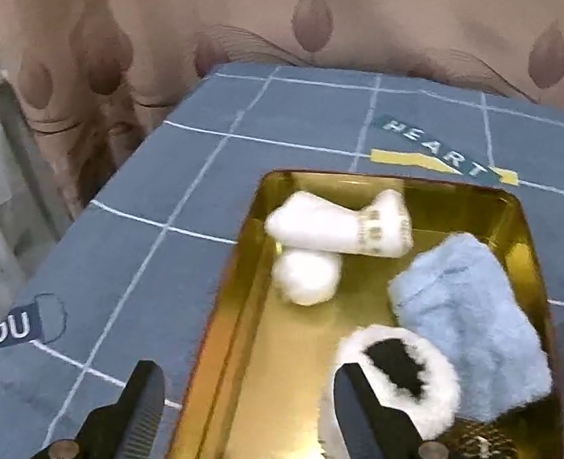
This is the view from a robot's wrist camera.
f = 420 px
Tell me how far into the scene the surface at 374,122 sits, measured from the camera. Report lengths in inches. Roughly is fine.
16 in
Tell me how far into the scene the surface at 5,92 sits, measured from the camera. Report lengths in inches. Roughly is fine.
21 in
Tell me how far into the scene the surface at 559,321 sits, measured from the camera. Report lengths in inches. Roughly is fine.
9 in
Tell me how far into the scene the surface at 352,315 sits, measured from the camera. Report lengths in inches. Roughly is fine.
10 in
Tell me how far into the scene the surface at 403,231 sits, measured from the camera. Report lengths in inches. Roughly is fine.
9 in
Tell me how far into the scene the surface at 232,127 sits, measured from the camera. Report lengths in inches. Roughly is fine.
16 in
